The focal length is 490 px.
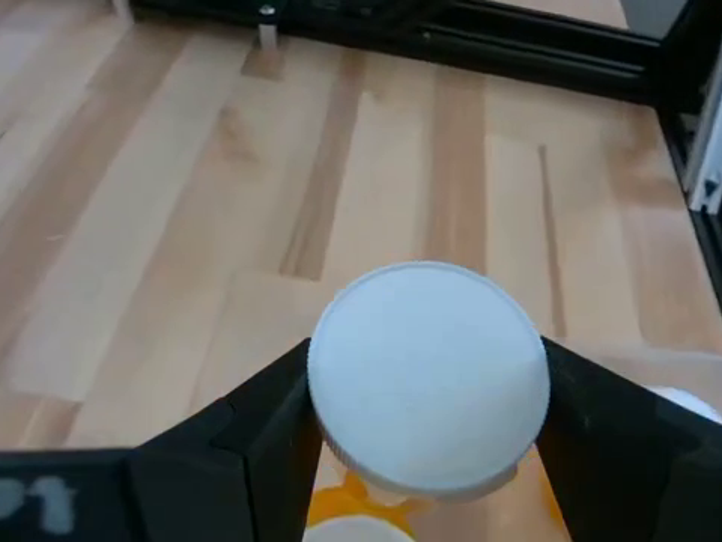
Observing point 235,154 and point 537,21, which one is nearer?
point 235,154

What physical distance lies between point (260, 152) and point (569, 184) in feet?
0.67

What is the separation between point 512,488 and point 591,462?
0.498 feet

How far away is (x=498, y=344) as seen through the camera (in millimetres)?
88

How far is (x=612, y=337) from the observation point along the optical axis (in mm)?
256

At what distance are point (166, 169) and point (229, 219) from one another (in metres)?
0.05

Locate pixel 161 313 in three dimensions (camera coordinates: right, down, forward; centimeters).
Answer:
(-9.6, 2.1, 24.0)

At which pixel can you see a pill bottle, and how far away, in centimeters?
[429, 375], 8.5 centimeters

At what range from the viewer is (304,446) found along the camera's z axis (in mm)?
86

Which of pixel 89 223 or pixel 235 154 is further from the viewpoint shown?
pixel 235 154

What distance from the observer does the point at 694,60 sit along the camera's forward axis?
348 mm

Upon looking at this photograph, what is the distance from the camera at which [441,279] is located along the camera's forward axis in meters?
0.09

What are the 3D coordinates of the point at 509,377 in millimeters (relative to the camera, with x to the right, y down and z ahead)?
(26, 19, 85)

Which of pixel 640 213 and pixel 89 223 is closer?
pixel 89 223

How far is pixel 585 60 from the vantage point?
15.11 inches

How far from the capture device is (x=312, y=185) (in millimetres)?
297

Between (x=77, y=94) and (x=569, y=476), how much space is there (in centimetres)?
35.6

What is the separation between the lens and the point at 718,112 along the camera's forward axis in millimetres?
307
